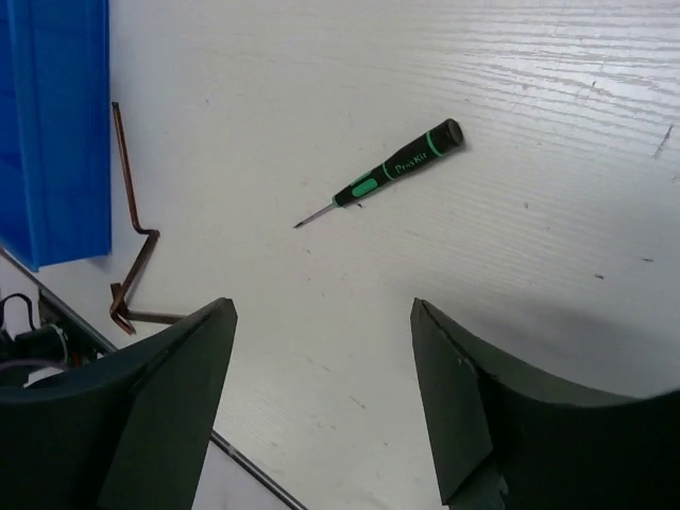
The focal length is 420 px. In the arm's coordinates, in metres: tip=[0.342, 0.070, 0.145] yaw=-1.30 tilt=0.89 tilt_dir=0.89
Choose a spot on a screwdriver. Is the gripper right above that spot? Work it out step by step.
Screwdriver: at (442, 138)
Spot straight below the gripper: (456, 252)
Error right in the image ≈ -0.005 m
Error up in the image ≈ 0.067 m
Image right, in the arm's axes = (cos(yaw), sin(yaw)) = (cos(-1.30), sin(-1.30)) = (0.267, -0.964)
Image up, in the arm's axes = (-sin(yaw), cos(yaw)) = (0.964, 0.267)
Move = error right * image right + error up * image up = -0.005 * (0.267, -0.964) + 0.067 * (0.964, 0.267) = (0.063, 0.023) m
New position = tip + move = (0.342, 0.070) + (0.063, 0.023) = (0.405, 0.093) m
Distance to move = sqrt(0.063^2 + 0.023^2) = 0.067 m
Lined up (within 0.02 m)? 0.067 >= 0.02, so no
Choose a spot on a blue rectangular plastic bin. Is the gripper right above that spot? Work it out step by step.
Blue rectangular plastic bin: at (55, 146)
Spot straight below the gripper: (456, 252)
Error right in the image ≈ -0.409 m
Error up in the image ≈ 0.075 m
Image right, in the arm's axes = (cos(yaw), sin(yaw)) = (cos(-1.30), sin(-1.30)) = (0.267, -0.964)
Image up, in the arm's axes = (-sin(yaw), cos(yaw)) = (0.964, 0.267)
Move = error right * image right + error up * image up = -0.409 * (0.267, -0.964) + 0.075 * (0.964, 0.267) = (-0.037, 0.414) m
New position = tip + move = (0.342, 0.070) + (-0.037, 0.414) = (0.305, 0.484) m
Distance to move = sqrt((-0.037)^2 + 0.414^2) = 0.416 m
Lined up (within 0.02 m)? 0.416 >= 0.02, so no
